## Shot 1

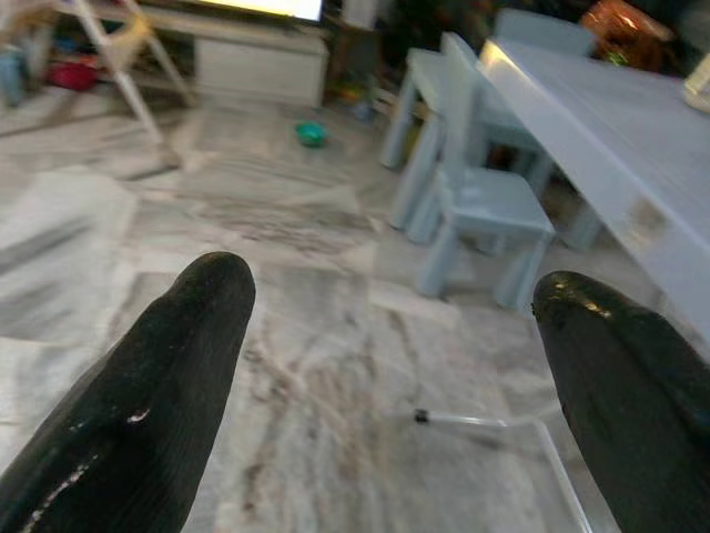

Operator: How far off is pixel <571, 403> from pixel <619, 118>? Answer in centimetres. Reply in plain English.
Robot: The estimated distance from pixel <571, 403> to pixel <619, 118> is 43.8 centimetres.
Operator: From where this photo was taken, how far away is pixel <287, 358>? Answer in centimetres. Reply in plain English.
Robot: The z-distance from the camera to pixel <287, 358> is 105.2 centimetres.
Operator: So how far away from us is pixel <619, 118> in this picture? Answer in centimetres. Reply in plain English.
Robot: The depth of pixel <619, 118> is 43.1 centimetres.
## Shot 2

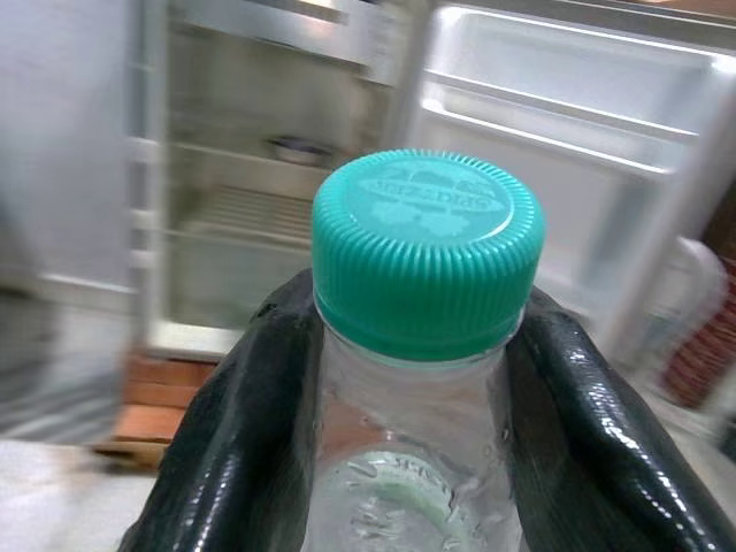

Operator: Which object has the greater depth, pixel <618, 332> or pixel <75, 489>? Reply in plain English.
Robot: Out of pixel <618, 332> and pixel <75, 489>, the one further from the camera is pixel <75, 489>.
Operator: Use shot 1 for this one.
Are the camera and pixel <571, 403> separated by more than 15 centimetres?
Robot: no
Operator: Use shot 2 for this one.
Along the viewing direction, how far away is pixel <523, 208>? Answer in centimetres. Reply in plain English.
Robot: Pixel <523, 208> lies at roughly 6.7 centimetres from the camera.
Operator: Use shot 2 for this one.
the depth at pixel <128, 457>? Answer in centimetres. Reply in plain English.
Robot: By my estimate, pixel <128, 457> is 94.3 centimetres from the camera.
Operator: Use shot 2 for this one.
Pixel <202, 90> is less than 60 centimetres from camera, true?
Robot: no
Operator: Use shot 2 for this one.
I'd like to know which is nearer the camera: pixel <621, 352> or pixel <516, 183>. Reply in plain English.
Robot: Between pixel <621, 352> and pixel <516, 183>, the one more in the foreground is pixel <516, 183>.
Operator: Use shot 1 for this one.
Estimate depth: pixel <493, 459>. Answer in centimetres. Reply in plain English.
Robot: The distance from the camera to pixel <493, 459> is 94.9 centimetres.
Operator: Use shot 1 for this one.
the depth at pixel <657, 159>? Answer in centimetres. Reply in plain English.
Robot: Relative to the camera, pixel <657, 159> sits at a depth of 35.9 centimetres.
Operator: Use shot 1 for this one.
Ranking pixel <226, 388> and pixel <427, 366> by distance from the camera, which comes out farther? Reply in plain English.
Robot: Of the pair pixel <226, 388> and pixel <427, 366>, the one farther out is pixel <427, 366>.
